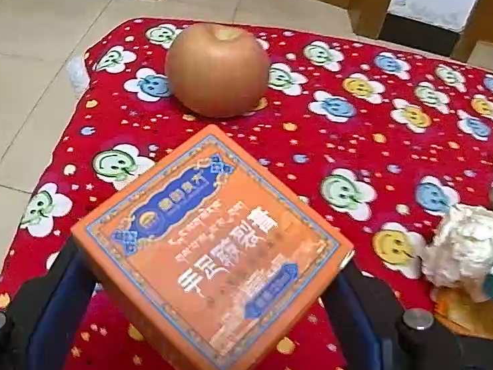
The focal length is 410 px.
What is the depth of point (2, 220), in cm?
85.0
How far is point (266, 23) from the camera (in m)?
1.51
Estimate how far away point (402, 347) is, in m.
0.07
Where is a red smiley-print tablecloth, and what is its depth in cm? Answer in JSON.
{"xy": [362, 120], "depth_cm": 31.3}
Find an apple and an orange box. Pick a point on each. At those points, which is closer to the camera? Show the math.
Apple: pixel (216, 70), depth: about 27.2 cm
Orange box: pixel (212, 257), depth: about 8.2 cm
Comparison: 8.2 < 27.2
Closer to the camera: orange box
